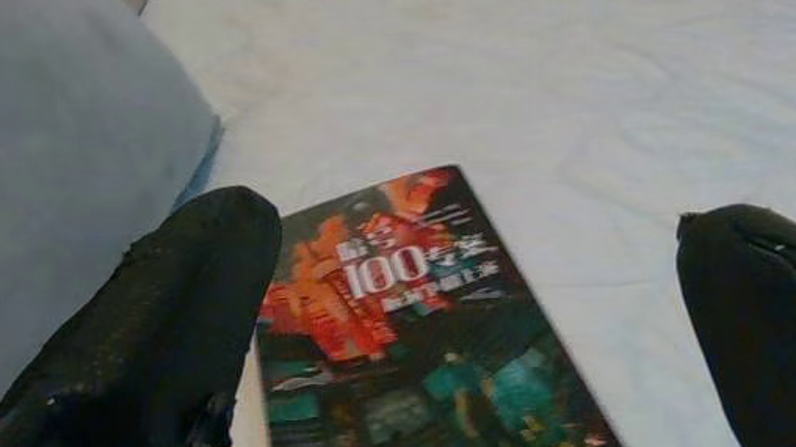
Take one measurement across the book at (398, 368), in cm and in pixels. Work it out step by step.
True size ≈ 14.3 cm
Edges: (267, 416), (544, 315)
Size in the image = √((544 - 267)² + (416 - 315)²) = 295 px
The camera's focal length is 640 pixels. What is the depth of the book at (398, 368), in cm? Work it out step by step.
Depth = focal length · true size / size in the image = 640 · 14.3 / 295 = 31.0 cm
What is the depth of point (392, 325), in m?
0.332
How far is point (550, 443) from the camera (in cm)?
27.6
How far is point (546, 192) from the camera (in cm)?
41.8
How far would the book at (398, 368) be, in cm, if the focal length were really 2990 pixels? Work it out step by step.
Depth = focal length · true size / size in the image = 2990 · 14.3 / 295 = 144.9 cm
